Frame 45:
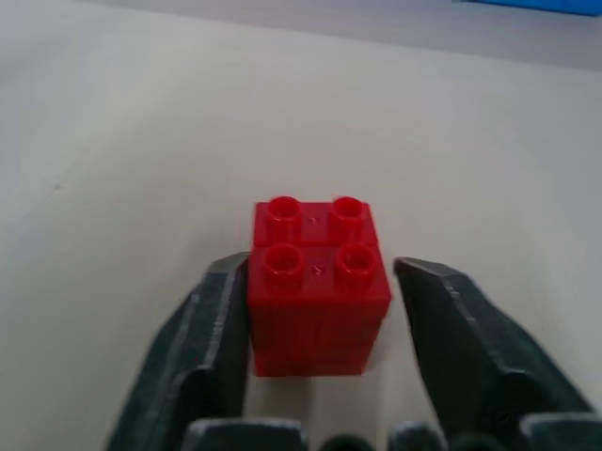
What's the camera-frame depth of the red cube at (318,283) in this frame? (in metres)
0.082

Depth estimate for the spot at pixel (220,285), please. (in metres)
0.078

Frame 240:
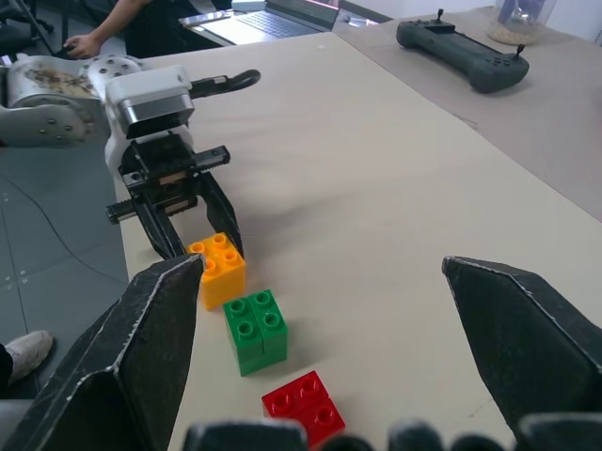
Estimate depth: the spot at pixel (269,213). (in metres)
0.327

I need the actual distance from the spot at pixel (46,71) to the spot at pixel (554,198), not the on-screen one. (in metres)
0.443

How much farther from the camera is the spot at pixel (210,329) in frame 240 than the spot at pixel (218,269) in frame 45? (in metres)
0.164

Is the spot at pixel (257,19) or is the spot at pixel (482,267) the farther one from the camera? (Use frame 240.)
spot at pixel (257,19)

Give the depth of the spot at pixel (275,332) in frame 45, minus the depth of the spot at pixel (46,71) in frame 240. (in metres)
-0.179

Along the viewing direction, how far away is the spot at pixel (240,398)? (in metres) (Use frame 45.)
0.074

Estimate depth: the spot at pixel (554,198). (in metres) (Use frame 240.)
0.349

